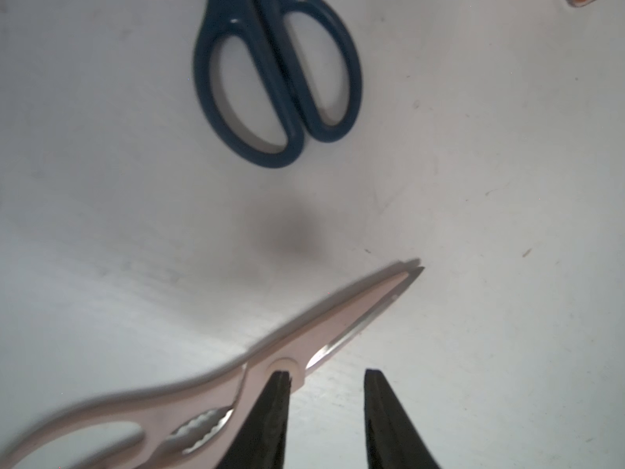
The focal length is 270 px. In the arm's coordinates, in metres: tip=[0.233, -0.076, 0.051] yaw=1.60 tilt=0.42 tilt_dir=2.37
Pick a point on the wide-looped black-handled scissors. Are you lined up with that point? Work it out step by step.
Wide-looped black-handled scissors: at (250, 20)
Spot straight below the gripper: (303, 322)
Gap right in the picture ≈ -0.018 m
Gap up in the picture ≈ 0.122 m
Picture right, in the arm's axes = (cos(yaw), sin(yaw)) = (cos(1.60), sin(1.60)) = (-0.029, 1.000)
Picture up, in the arm's axes = (-sin(yaw), cos(yaw)) = (-1.000, -0.029)
Move = gap right × picture right + gap up × picture up = -0.018 × (-0.029, 1.000) + 0.122 × (-1.000, -0.029) = (-0.121, -0.022) m
Target = tip + move = (0.233, -0.076) + (-0.121, -0.022) = (0.112, -0.098) m
Distance to move = √((-0.121)² + (-0.022)²) = 0.123 m
Lined up (within 0.02 m)? 0.123 ≥ 0.02, so no
